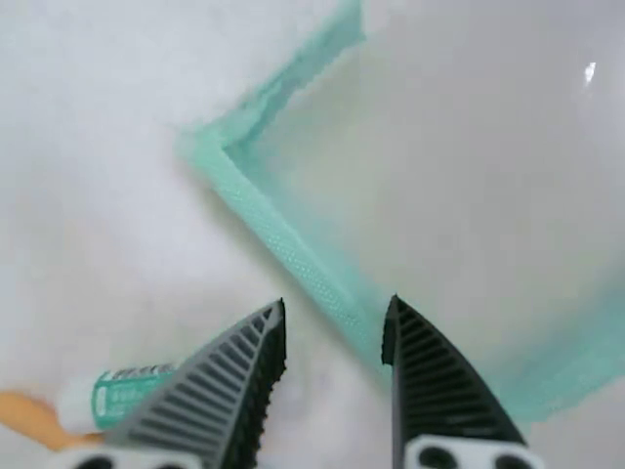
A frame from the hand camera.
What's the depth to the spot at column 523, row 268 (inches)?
5.2

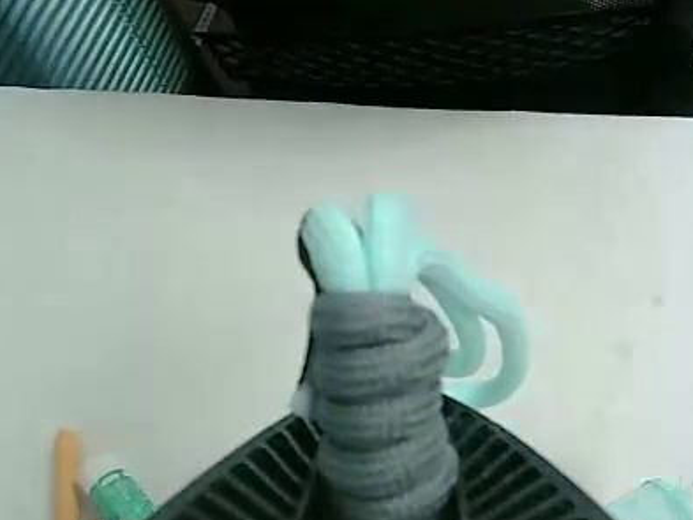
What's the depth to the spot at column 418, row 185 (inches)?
17.5

